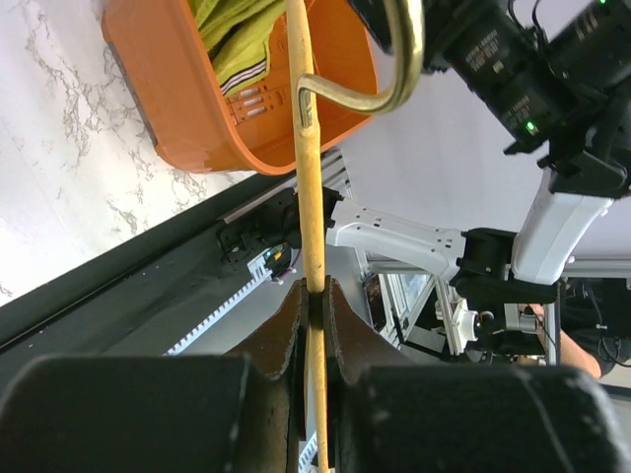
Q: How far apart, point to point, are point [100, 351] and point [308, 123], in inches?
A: 17.5 inches.
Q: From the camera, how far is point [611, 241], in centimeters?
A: 68.0 centimeters.
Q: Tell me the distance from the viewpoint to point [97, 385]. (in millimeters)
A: 33 millimeters.
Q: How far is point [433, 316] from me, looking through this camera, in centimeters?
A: 148.0 centimeters.
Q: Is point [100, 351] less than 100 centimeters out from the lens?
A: Yes.
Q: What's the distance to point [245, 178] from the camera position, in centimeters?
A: 64.3 centimeters.
